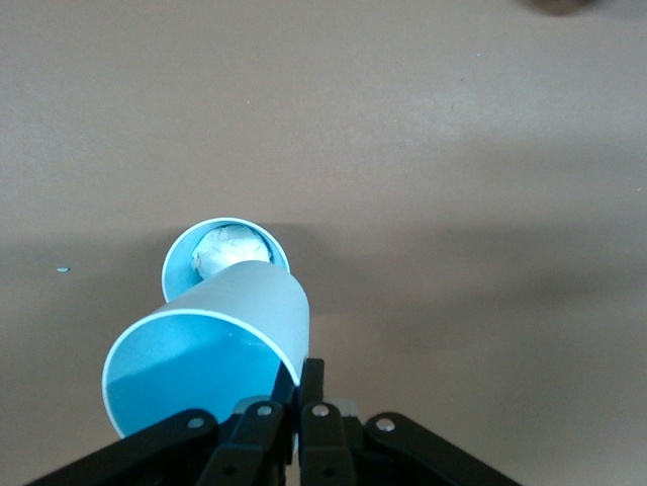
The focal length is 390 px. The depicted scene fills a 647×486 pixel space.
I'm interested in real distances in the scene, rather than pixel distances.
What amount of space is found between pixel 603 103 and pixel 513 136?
0.300ft

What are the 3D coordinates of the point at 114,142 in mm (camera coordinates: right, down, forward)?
(-158, -78, 290)

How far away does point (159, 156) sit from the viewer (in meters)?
0.296

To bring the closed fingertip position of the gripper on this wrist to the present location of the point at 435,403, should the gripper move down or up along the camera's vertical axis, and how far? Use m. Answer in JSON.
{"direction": "down", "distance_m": 0.084}

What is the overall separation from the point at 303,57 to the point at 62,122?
184 millimetres

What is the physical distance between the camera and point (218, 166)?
30.4 centimetres

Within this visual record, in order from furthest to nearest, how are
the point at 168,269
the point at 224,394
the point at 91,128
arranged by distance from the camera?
the point at 91,128, the point at 168,269, the point at 224,394

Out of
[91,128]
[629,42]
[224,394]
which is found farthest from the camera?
[629,42]

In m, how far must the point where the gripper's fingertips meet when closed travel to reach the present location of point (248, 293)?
0.049

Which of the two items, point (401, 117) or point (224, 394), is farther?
point (401, 117)

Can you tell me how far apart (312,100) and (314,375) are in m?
0.230

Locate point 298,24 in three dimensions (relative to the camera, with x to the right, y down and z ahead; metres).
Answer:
(-0.021, -0.170, 0.298)

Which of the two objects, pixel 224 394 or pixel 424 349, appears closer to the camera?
pixel 224 394

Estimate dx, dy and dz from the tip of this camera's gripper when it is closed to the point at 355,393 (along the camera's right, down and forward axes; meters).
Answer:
(0.036, 0.069, 0.187)

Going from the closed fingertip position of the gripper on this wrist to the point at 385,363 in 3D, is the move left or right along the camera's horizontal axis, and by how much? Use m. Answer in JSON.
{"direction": "right", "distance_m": 0.063}

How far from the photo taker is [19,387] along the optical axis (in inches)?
12.02

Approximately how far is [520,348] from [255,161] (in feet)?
0.979

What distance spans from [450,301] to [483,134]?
0.148 metres

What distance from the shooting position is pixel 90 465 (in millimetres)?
94

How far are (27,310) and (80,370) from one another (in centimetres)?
6.1

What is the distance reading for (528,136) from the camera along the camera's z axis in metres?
0.341

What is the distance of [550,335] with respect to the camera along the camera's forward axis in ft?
1.231

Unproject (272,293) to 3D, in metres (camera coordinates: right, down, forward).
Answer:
(-0.023, 0.020, 0.170)

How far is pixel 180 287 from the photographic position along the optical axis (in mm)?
252

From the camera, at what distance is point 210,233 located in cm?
25.3

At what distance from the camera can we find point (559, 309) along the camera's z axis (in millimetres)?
372
